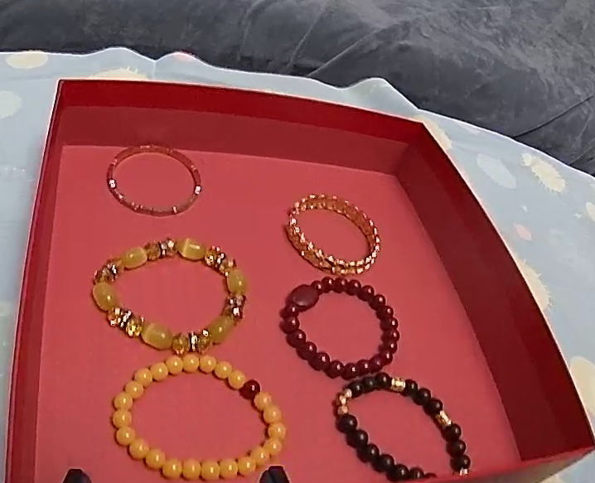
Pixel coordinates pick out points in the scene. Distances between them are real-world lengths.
- distance the spot at (539, 298) to the spot at (253, 183): 21.5cm
- foreground pick, the red tray at (495, 273) vs the spot at (321, 37): the red tray at (495, 273)
- range the spot at (155, 120) to the spot at (35, 346): 17.1cm
- true distance the spot at (86, 122) to the red tray at (495, 273): 25.1cm
- the spot at (539, 298)/the spot at (35, 346) closer to camera: the spot at (35, 346)
- depth reading for the spot at (86, 122): 28.3cm
- depth at the spot at (78, 450): 16.4cm
